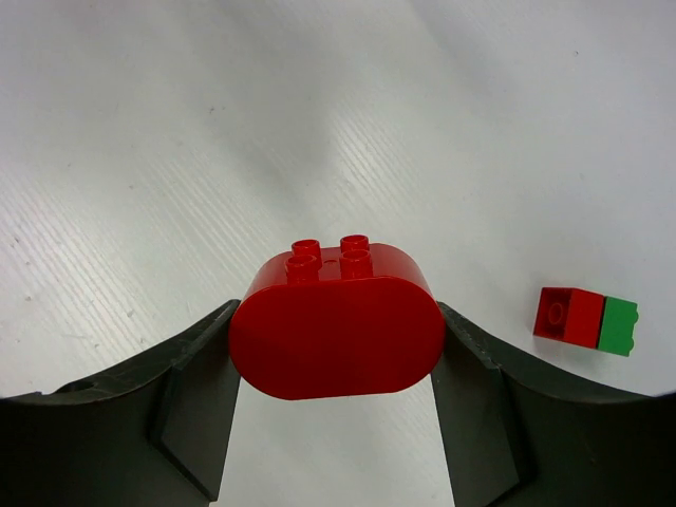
The object referred to as the green brick at [620, 314] is roughly 3.0 centimetres long.
The red half-round lego at [341, 321] is approximately 5.8 centimetres in width.
The range from the camera to the small red plastic brick at [568, 312] is 23.1 centimetres.
The green brick at [620, 314] lies at roughly 23.3 centimetres from the camera.
The estimated depth of the red half-round lego at [341, 321] from the camera is 11.6 centimetres.
